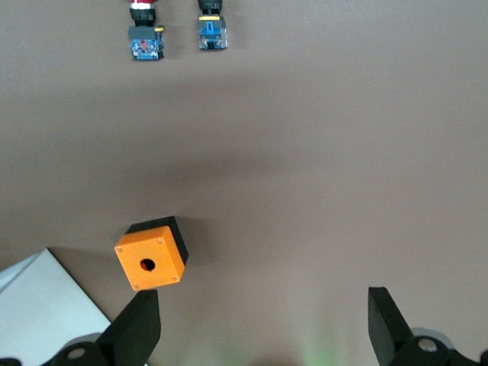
gap between jaw tips and the orange box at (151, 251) in centimetres? Tell me briefly.
Distance from the fingertips to the orange box: 38.0 cm.
